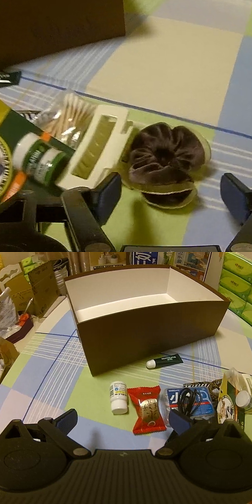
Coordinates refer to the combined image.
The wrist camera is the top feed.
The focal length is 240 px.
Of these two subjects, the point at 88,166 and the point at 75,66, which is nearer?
the point at 88,166

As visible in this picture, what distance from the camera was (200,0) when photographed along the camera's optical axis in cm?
37.1

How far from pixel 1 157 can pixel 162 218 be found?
14.3 cm

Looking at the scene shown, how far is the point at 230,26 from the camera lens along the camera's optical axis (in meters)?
0.316

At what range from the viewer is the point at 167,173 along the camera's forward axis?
16.1cm

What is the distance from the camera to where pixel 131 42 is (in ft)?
1.026

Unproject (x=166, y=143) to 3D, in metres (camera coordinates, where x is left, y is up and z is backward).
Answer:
(-0.029, -0.013, -0.178)

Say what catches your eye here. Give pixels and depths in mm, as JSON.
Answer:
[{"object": "dark velvet scrunchie", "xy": [168, 154], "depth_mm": 174}, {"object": "white holder", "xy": [100, 148], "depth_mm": 198}, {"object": "green bottle", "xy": [41, 157], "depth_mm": 175}]

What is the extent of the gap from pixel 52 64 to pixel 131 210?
0.697ft

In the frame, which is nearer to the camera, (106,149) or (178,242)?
(178,242)

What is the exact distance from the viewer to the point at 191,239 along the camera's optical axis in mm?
166

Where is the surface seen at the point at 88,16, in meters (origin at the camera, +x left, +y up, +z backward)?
(0.051, 0.136, -0.288)

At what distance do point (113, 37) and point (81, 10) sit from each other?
61 millimetres

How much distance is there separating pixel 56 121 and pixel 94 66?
10.2 cm

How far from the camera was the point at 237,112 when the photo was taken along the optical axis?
228 millimetres

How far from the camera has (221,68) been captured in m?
0.266

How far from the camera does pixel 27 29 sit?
281 mm

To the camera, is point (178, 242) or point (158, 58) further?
point (158, 58)
